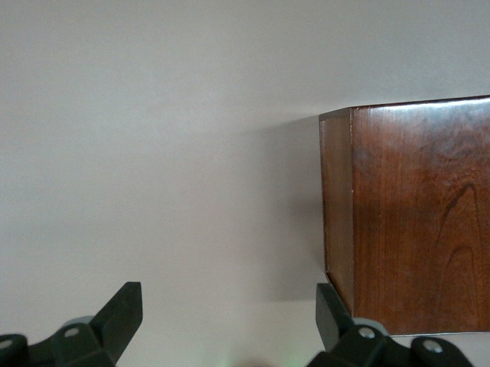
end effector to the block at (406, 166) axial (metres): 0.242
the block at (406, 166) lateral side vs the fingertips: right
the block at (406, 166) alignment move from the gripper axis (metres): right 0.224 and up 0.069
